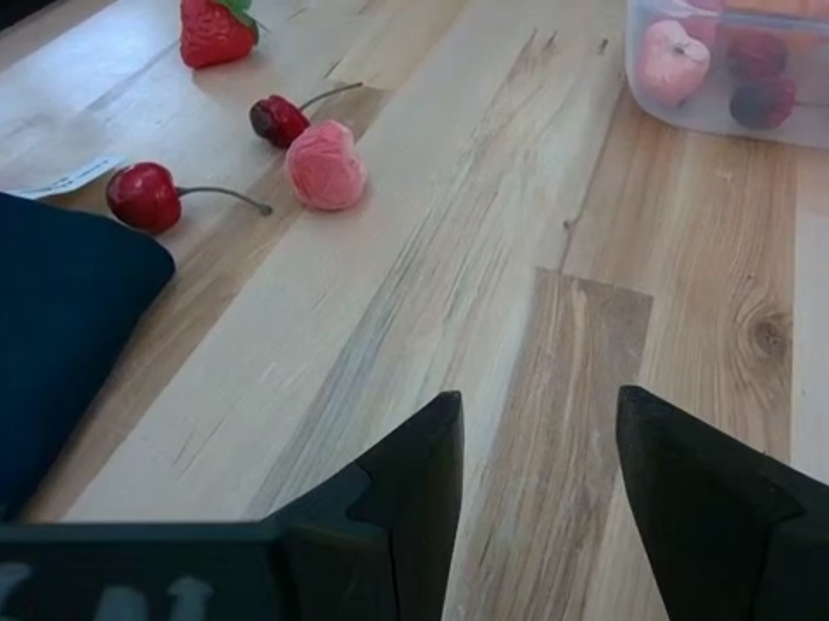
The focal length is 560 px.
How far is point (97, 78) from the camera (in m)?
0.268
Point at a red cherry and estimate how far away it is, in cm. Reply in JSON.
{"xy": [144, 195], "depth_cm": 19.1}
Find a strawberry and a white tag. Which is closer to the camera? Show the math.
Strawberry: pixel (221, 33), depth ~ 25.9 cm
White tag: pixel (78, 178), depth ~ 21.1 cm
Depths: 21.1 < 25.9
Answer: white tag
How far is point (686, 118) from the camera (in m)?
0.235
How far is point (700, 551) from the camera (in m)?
0.073
